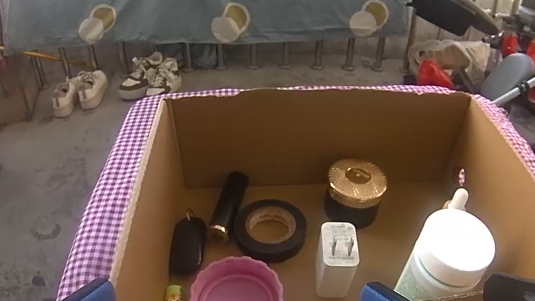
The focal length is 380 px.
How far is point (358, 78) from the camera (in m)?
1.549
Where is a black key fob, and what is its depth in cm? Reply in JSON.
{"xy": [189, 231], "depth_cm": 34.0}
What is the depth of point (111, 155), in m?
0.452
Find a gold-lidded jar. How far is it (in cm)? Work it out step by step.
Position in the image: (357, 183)
Endpoints: (328, 184), (381, 199)
Apparent size = √((381 − 328)² + (199 − 184)²) = 55 px
True size ≈ 4.9 cm
Distance = focal length × true size ÷ apparent size = 380 × 4.9 ÷ 55 = 33.9 cm
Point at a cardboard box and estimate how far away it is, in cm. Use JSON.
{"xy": [283, 137], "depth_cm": 35.7}
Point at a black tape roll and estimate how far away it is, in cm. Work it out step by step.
Position in the image: (286, 248)
Endpoints: (233, 231), (305, 231)
Apparent size = 305 − 233 = 72 px
True size ≈ 6.3 cm
Distance = focal length × true size ÷ apparent size = 380 × 6.3 ÷ 72 = 33.2 cm
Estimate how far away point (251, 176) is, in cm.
38.8
